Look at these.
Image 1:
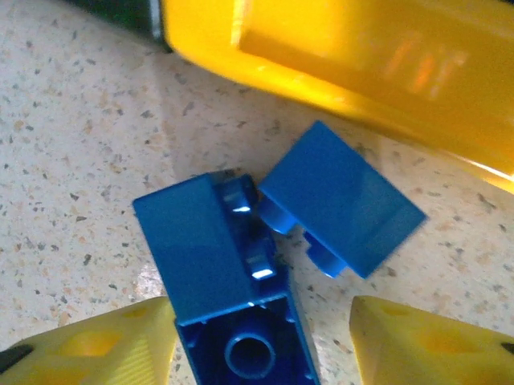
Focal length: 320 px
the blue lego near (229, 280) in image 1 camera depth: 7.0 centimeters
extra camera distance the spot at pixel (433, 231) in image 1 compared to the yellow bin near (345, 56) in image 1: 4.1 centimeters
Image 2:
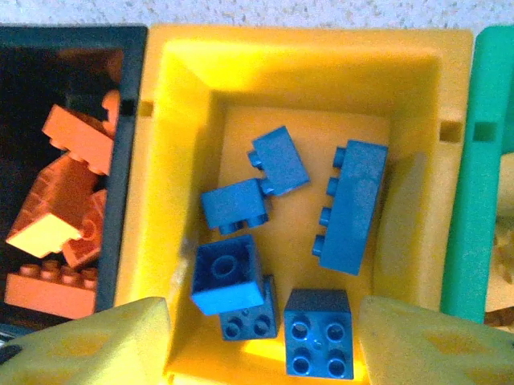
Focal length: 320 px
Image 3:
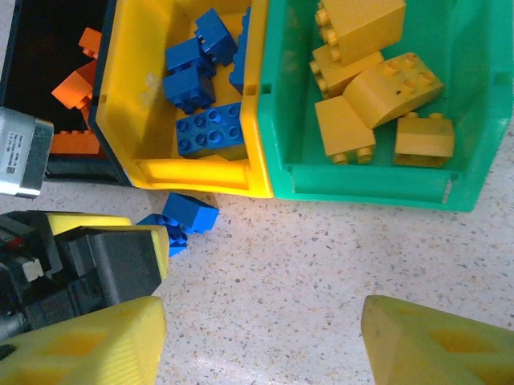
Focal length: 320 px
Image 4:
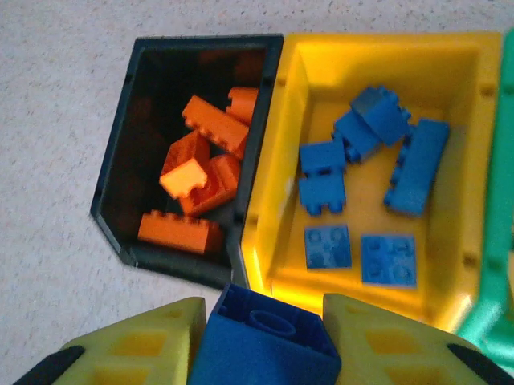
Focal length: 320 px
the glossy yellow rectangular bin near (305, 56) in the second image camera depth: 11.7 centimeters
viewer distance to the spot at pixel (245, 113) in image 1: 9.6 centimeters
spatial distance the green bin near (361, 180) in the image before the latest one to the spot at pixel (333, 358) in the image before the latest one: 12.9 centimeters
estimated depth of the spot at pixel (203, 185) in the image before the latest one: 23.5 centimeters
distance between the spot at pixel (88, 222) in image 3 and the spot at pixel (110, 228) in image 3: 5.9 centimeters
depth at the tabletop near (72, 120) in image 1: 10.1 centimeters
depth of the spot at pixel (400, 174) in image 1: 9.4 centimeters
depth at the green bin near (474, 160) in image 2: 10.1 centimeters
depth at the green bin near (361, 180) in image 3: 19.0 centimeters
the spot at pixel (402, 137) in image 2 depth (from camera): 14.3 centimeters
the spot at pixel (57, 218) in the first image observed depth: 10.6 centimeters
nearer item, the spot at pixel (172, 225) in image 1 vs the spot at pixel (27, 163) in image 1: The spot at pixel (172, 225) in image 1
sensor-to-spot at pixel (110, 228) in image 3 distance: 18.4 centimeters
